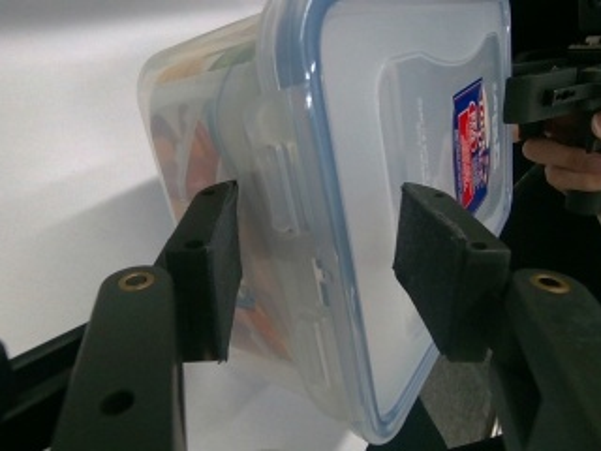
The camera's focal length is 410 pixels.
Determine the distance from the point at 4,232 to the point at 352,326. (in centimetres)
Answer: about 11.2cm
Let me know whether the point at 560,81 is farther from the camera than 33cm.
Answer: no
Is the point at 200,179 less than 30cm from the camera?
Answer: yes
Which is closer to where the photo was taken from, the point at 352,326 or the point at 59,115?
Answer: the point at 352,326
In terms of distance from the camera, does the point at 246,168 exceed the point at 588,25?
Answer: no
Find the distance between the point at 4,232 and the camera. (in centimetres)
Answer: about 12.6cm
